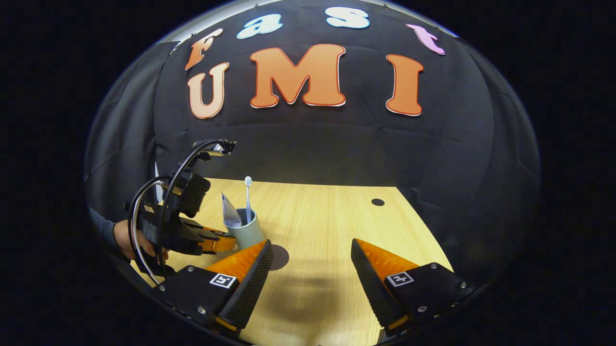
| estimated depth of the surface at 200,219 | 430mm |
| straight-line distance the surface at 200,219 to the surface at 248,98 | 519mm |
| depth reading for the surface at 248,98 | 476mm |
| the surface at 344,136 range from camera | 522mm |
